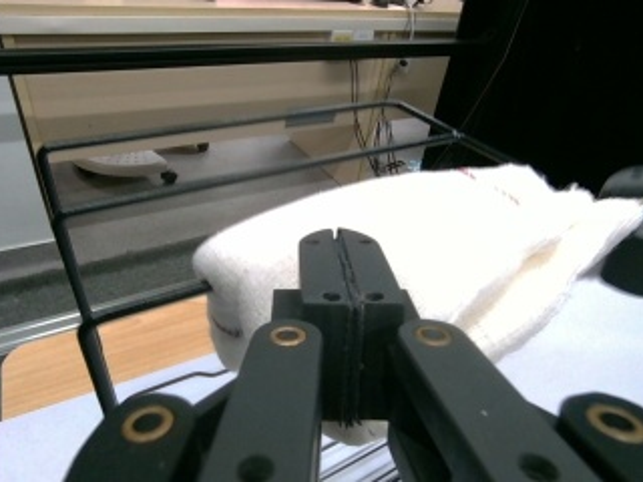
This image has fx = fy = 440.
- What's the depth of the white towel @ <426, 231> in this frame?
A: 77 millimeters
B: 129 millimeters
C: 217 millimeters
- B
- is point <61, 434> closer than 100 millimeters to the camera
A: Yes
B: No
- B
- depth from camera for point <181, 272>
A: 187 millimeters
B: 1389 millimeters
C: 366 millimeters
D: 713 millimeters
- B
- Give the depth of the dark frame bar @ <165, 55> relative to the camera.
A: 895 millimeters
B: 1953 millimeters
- A
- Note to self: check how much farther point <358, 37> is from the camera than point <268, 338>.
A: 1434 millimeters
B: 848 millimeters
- A
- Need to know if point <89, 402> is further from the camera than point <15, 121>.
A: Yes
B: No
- B
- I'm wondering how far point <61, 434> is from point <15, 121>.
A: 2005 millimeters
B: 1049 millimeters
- B
